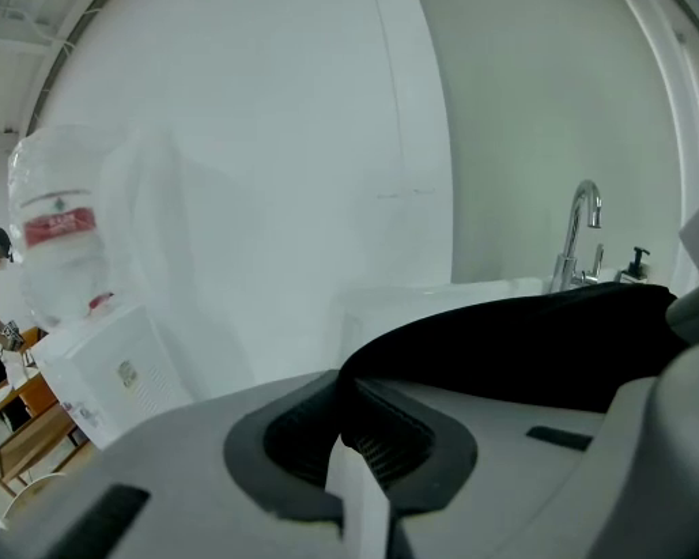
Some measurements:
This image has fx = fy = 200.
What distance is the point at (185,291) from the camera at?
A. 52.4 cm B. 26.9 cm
A.
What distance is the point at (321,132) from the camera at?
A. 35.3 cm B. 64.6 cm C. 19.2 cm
A.
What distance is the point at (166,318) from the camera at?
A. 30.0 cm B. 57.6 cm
B.
